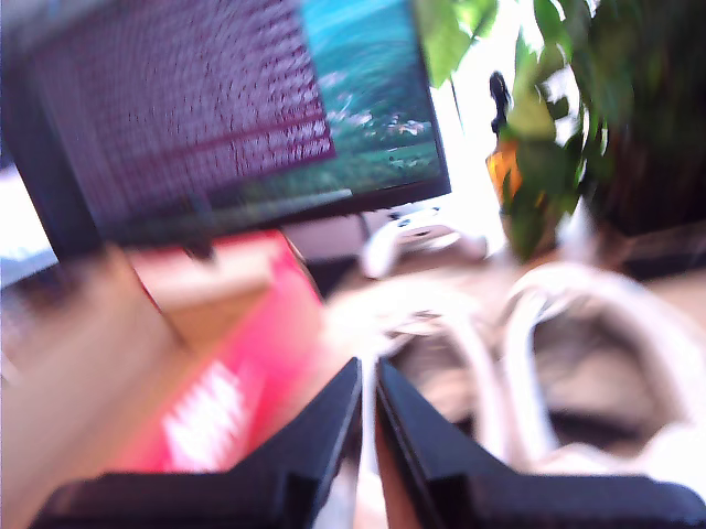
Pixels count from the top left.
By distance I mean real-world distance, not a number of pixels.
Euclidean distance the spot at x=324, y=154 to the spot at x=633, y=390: 32.9 centimeters
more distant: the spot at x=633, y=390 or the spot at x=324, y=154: the spot at x=324, y=154
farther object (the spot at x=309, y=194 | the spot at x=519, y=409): the spot at x=309, y=194
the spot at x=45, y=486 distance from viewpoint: 43.9 centimeters
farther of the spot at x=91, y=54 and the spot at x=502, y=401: the spot at x=91, y=54
